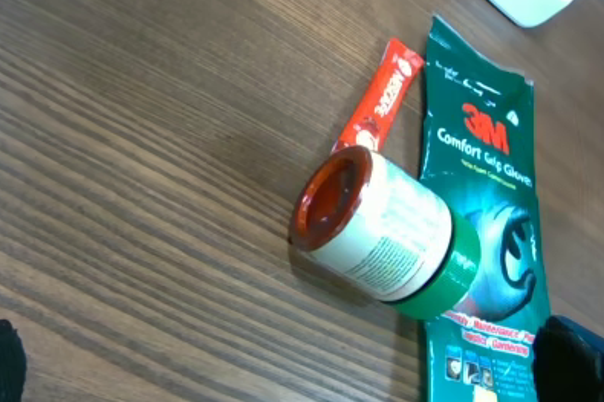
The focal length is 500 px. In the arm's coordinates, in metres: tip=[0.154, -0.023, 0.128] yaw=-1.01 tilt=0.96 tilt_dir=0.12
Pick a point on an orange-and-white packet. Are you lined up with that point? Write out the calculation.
Orange-and-white packet: at (369, 124)
Where the gripper would land if it went straight down: (100, 354)
Gap right in the picture ≈ 0.150 m
Gap up in the picture ≈ 0.147 m
Picture right, in the arm's axes = (cos(yaw), sin(yaw)) = (cos(-1.01), sin(-1.01)) = (0.532, -0.847)
Picture up, in the arm's axes = (-sin(yaw), cos(yaw)) = (0.847, 0.532)
Move = gap right * picture right + gap up * picture up = 0.150 * (0.532, -0.847) + 0.147 * (0.847, 0.532) = (0.204, -0.049) m
Goal = tip + move = (0.154, -0.023) + (0.204, -0.049) = (0.358, -0.072) m
Length of the move = sqrt(0.204^2 + (-0.049)^2) = 0.210 m
Lined up (within 0.02 m)? 0.210 >= 0.02, so no
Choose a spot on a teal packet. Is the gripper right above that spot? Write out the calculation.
Teal packet: at (479, 126)
Where the gripper would land if it went straight down: (100, 354)
Gap right in the picture ≈ 0.262 m
Gap up in the picture ≈ 0.174 m
Picture right, in the arm's axes = (cos(yaw), sin(yaw)) = (cos(-1.01), sin(-1.01)) = (0.532, -0.847)
Picture up, in the arm's axes = (-sin(yaw), cos(yaw)) = (0.847, 0.532)
Move = gap right * picture right + gap up * picture up = 0.262 * (0.532, -0.847) + 0.174 * (0.847, 0.532) = (0.287, -0.129) m
Goal = tip + move = (0.154, -0.023) + (0.287, -0.129) = (0.441, -0.152) m
Length of the move = sqrt(0.287^2 + (-0.129)^2) = 0.315 m
Lined up (within 0.02 m)? 0.315 >= 0.02, so no
